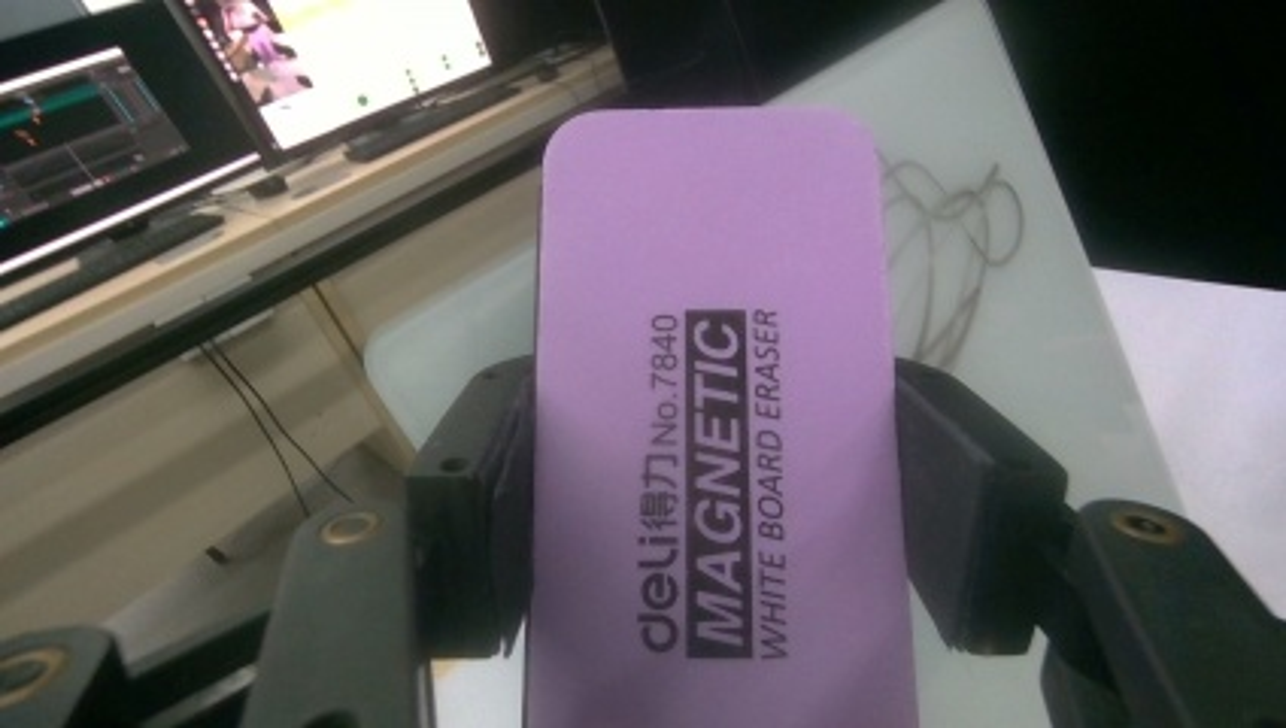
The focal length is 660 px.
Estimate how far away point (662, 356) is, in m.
0.089
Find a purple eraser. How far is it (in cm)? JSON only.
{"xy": [720, 602], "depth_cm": 8.5}
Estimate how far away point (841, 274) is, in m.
0.091
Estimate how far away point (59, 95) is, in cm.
134.7
